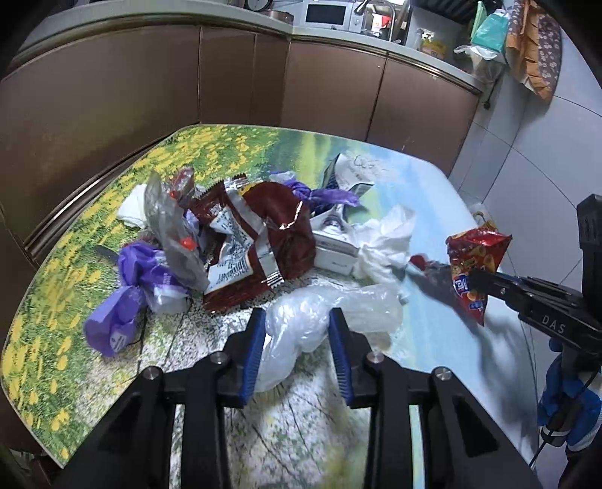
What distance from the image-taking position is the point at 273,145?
36.9 cm

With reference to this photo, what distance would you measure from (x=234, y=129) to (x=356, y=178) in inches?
12.30

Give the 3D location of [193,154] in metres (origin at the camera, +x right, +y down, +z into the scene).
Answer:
(-0.171, -0.162, 0.327)

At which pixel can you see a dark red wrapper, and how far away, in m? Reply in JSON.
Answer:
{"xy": [280, 226], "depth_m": 0.157}

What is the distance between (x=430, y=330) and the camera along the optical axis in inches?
6.48

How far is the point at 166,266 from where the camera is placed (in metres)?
0.139

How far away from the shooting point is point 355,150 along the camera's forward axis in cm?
39.8

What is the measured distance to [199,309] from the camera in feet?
0.515

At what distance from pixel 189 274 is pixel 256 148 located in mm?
293

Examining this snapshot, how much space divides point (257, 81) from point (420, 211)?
2.694 ft

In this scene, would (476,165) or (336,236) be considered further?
(476,165)

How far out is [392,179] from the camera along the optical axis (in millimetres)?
338

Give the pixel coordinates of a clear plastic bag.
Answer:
[363, 305]

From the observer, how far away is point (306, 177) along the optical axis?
30.1cm

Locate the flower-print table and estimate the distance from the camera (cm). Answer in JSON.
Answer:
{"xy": [233, 147], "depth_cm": 35.1}

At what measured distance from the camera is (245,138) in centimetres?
38.3

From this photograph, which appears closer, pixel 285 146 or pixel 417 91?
pixel 285 146

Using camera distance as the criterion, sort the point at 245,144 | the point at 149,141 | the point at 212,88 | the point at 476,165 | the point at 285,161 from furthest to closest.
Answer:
the point at 476,165, the point at 212,88, the point at 149,141, the point at 245,144, the point at 285,161

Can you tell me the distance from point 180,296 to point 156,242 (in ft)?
0.207

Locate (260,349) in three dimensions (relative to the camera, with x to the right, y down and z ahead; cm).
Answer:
(-1.6, 4.2, 9.3)
